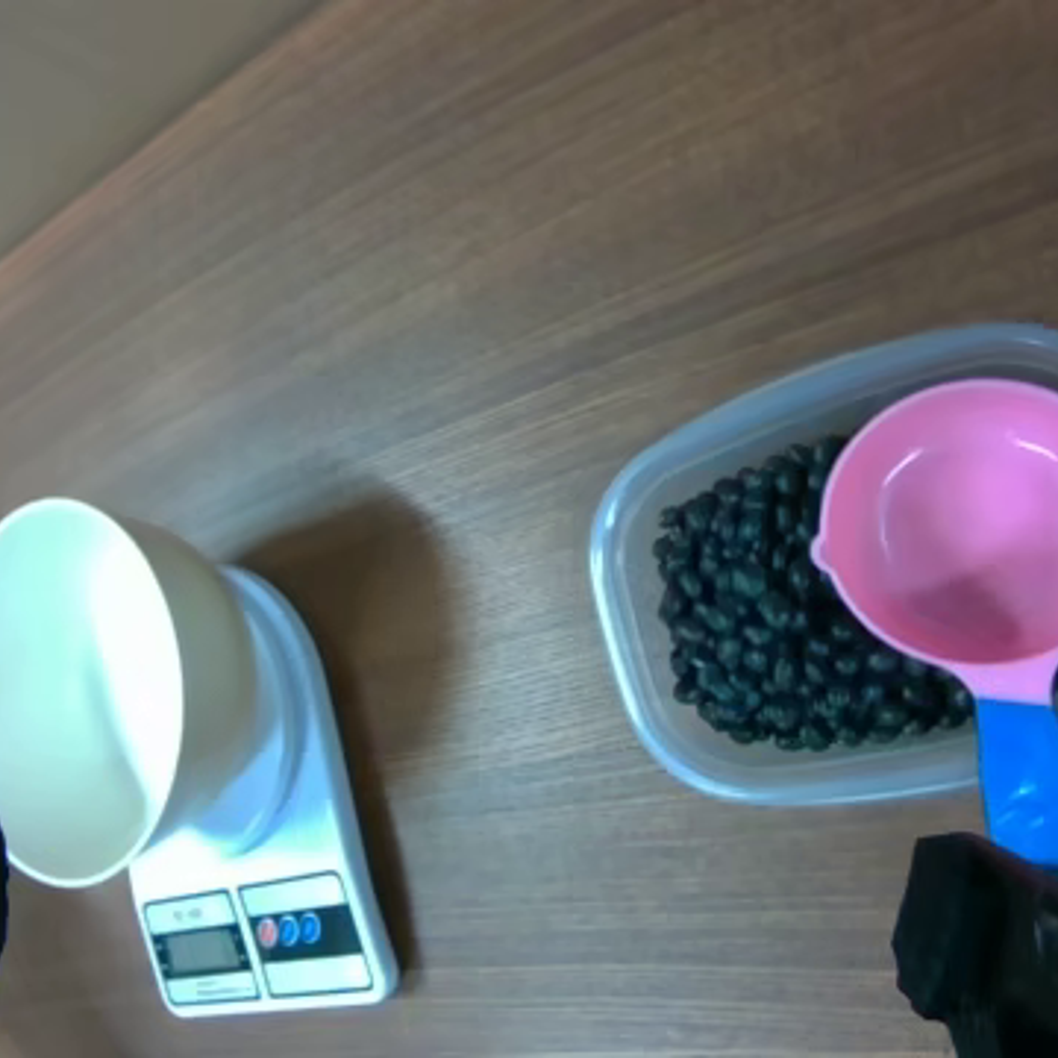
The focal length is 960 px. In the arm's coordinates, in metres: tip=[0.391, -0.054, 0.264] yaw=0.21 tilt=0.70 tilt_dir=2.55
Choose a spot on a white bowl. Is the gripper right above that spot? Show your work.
White bowl: pixel (74, 689)
Where the gripper would land: (842, 680)
Offset right in the image ≈ -0.363 m
Offset up in the image ≈ -0.029 m
Image right, in the arm's axes = (cos(yaw), sin(yaw)) = (cos(0.21), sin(0.21)) = (0.978, 0.208)
Image up, in the arm's axes = (-sin(yaw), cos(yaw)) = (-0.208, 0.978)
Move = offset right × image right + offset up × image up = -0.363 × (0.978, 0.208) + (-0.029) × (-0.208, 0.978) = (-0.349, -0.104) m
Goal = tip + move = (0.391, -0.054) + (-0.349, -0.104) = (0.042, -0.158) m
Distance to move = √((-0.349)² + (-0.104)²) = 0.364 m
Lined up (within 0.02 m)? 0.364 ≥ 0.02, so no
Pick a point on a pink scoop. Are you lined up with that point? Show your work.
Pink scoop: pixel (974, 530)
Where the gripper would land: (842, 680)
Offset right in the image ≈ 0.036 m
Offset up in the image ≈ 0.043 m
Image right, in the arm's axes = (cos(yaw), sin(yaw)) = (cos(0.21), sin(0.21)) = (0.978, 0.208)
Image up, in the arm's axes = (-sin(yaw), cos(yaw)) = (-0.208, 0.978)
Move = offset right × image right + offset up × image up = 0.036 × (0.978, 0.208) + 0.043 × (-0.208, 0.978) = (0.026, 0.050) m
Goal = tip + move = (0.391, -0.054) + (0.026, 0.050) = (0.417, -0.004) m
Distance to move = √(0.026² + 0.050²) = 0.056 m
Lined up (within 0.02 m)? 0.056 ≥ 0.02, so no
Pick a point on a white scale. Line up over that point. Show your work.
White scale: pixel (274, 918)
Where the gripper would land: (842, 680)
Offset right in the image ≈ -0.261 m
Offset up in the image ≈ -0.134 m
Image right, in the arm's axes = (cos(yaw), sin(yaw)) = (cos(0.21), sin(0.21)) = (0.978, 0.208)
Image up, in the arm's axes = (-sin(yaw), cos(yaw)) = (-0.208, 0.978)
Move = offset right × image right + offset up × image up = -0.261 × (0.978, 0.208) + (-0.134) × (-0.208, 0.978) = (-0.227, -0.185) m
Goal = tip + move = (0.391, -0.054) + (-0.227, -0.185) = (0.164, -0.239) m
Distance to move = √((-0.227)² + (-0.185)²) = 0.293 m
Lined up before the move (within 0.02 m)? 0.293 ≥ 0.02, so no
